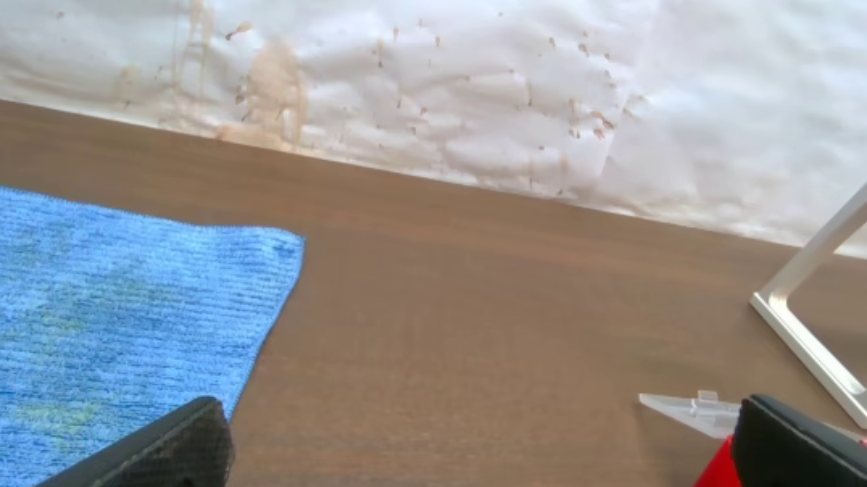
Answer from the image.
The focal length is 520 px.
The approach-axis offset between the TCP and the blue cloth seen at (123, 303) is 0.19 meters.
Relative to the gripper, the blue cloth seen at (123, 303) is on the left.
